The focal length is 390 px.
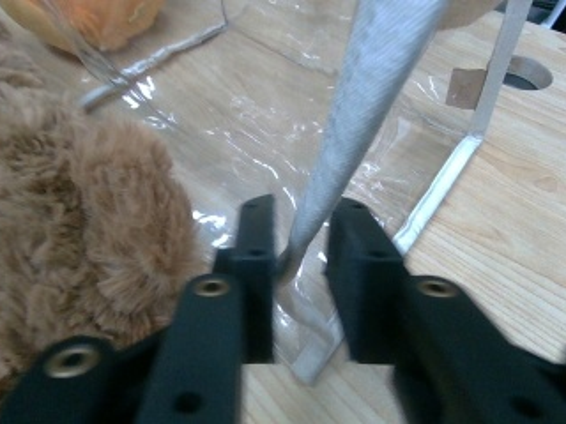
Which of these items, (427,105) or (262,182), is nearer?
(262,182)

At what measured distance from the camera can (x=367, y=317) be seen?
0.263 ft

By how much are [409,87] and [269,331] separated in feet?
0.908

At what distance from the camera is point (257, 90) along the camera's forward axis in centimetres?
30.0

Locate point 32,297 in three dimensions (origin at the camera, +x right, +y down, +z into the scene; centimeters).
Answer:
(-6.5, 2.2, 9.6)

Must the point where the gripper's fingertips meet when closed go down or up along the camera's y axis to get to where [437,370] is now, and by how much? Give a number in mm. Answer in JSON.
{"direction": "down", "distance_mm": 17}

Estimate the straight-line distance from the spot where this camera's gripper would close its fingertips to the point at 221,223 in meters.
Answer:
0.120

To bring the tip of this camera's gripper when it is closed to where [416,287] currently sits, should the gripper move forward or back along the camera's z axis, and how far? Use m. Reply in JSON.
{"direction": "back", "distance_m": 0.040}

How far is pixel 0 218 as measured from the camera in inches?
3.79

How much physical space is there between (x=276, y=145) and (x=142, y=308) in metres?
0.175

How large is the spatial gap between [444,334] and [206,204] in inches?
7.48

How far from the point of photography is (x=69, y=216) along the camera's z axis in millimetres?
104

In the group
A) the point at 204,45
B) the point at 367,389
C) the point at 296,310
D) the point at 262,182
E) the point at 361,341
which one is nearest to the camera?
the point at 361,341

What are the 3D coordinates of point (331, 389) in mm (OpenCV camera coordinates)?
(22, 80, 174)

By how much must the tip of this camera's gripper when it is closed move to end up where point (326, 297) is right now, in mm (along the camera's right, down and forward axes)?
(19, 38, 87)

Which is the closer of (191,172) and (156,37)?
(191,172)

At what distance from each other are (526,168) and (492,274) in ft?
0.297

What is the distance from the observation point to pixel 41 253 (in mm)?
99

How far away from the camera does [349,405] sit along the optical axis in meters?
0.170

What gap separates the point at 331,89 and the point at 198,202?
14.5cm

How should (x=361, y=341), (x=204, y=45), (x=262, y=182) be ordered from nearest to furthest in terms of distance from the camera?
(x=361, y=341) → (x=262, y=182) → (x=204, y=45)

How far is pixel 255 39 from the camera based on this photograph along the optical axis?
0.344 meters

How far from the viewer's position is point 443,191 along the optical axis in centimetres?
24.1

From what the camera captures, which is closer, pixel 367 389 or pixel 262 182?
pixel 367 389

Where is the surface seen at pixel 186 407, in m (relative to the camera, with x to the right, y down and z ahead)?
(-0.012, 0.025, 0.048)

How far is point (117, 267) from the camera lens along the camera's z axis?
0.107 metres

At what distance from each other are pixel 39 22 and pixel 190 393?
32.6 cm
